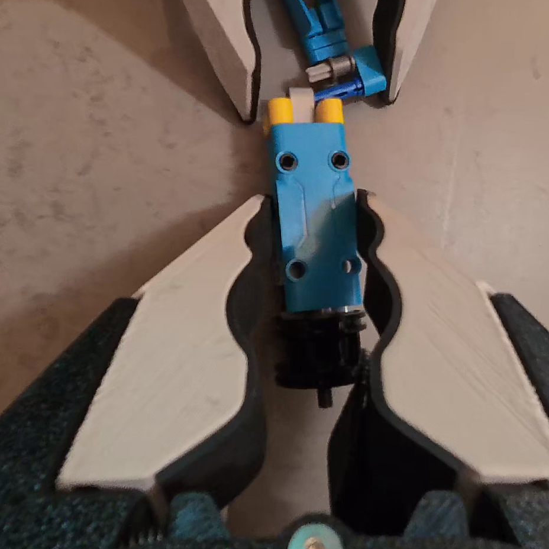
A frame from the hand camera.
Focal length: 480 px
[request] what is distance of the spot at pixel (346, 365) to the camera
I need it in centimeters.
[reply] 14.1 centimeters
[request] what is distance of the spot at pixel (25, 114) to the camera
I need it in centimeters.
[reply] 16.0 centimeters
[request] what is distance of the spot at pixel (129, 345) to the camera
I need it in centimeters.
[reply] 8.7 centimeters
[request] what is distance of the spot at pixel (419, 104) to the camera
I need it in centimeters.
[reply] 16.6 centimeters
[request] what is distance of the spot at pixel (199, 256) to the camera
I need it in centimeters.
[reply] 10.7 centimeters
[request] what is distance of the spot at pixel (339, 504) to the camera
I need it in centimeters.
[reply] 11.9 centimeters
